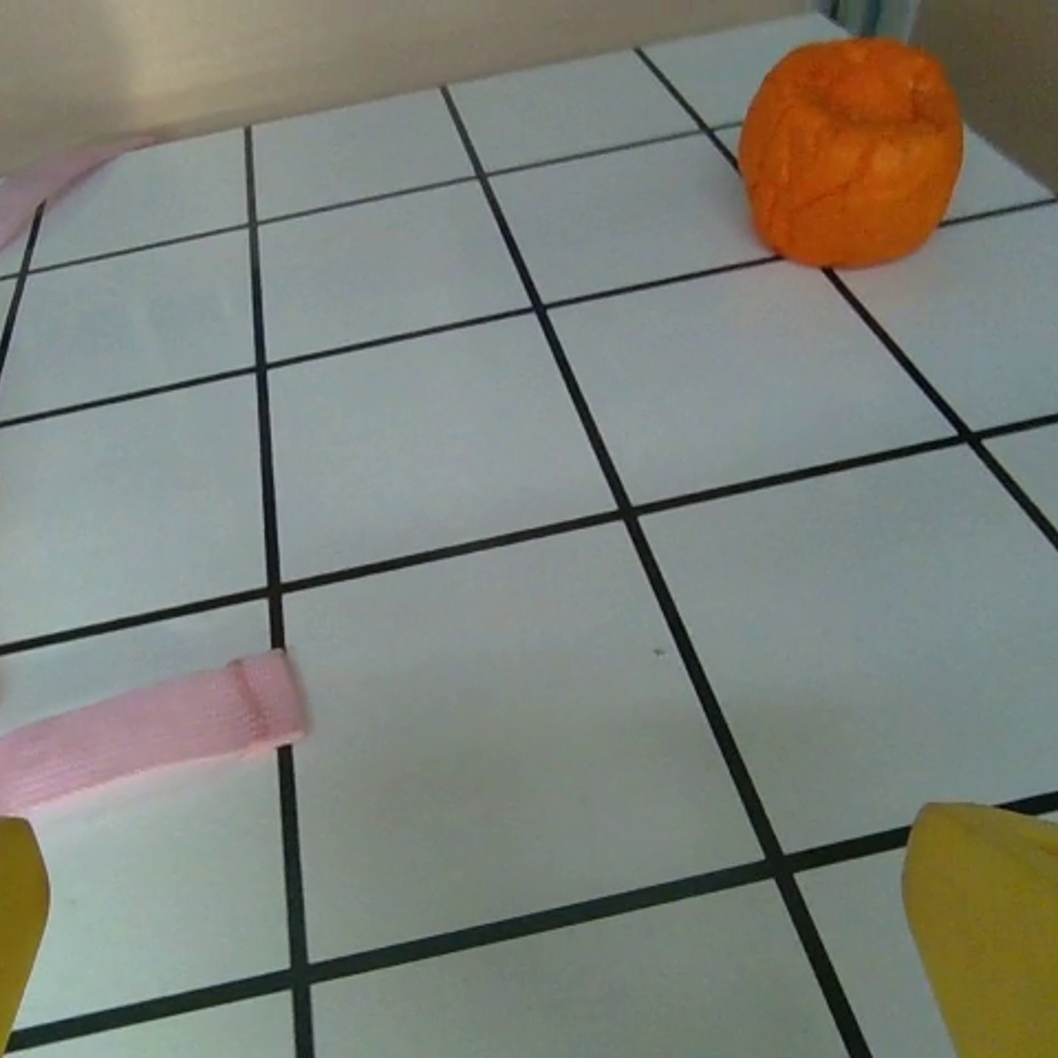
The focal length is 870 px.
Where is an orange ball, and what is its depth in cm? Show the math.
Pixel: (851, 131)
Endpoints: (741, 152), (962, 152)
Apparent size = 962 - 741 = 221 px
Physical size ≈ 6.8 cm
Distance from the camera = focal length * physical size / apparent size = 870 * 6.8 / 221 = 26.8 cm
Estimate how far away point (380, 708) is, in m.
0.212
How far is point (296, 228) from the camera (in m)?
0.364
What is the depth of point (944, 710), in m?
0.194
